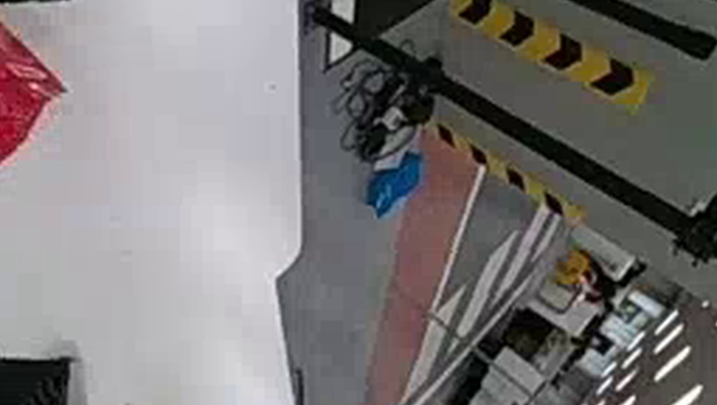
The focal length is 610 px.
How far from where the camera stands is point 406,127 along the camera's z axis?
2624mm

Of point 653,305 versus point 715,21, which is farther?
point 653,305

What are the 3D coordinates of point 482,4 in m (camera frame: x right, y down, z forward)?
(0.464, -0.755, 2.344)

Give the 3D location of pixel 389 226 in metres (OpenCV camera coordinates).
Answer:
(0.161, 0.130, 3.405)

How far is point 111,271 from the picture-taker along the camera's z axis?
0.52 meters

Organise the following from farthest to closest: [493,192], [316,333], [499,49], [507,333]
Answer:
[507,333] → [493,192] → [316,333] → [499,49]

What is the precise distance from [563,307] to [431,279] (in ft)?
20.02

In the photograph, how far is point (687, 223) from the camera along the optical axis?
134.7 cm

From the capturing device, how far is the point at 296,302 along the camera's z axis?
3.03 m

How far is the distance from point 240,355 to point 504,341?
403.64 inches

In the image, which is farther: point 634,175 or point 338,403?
point 338,403

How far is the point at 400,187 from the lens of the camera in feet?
9.53

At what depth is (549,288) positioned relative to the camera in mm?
10422

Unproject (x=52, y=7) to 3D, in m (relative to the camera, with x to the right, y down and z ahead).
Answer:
(-0.180, -0.115, 0.337)

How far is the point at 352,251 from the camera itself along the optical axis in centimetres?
320.6

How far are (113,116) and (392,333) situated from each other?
4.69 m

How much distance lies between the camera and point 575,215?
2543 mm

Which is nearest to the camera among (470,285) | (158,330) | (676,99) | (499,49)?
(158,330)

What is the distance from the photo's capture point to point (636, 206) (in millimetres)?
1399

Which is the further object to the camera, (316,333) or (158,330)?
(316,333)

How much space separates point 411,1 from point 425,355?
515.0cm

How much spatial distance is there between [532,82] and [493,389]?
966.0 centimetres

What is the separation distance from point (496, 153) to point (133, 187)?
2310 millimetres
